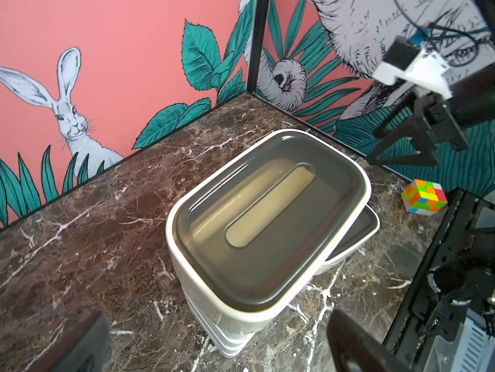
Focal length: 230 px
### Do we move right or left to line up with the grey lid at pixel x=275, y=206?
Right

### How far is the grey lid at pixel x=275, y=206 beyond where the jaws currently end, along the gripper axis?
117 mm

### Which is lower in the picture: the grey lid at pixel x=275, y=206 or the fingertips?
The fingertips

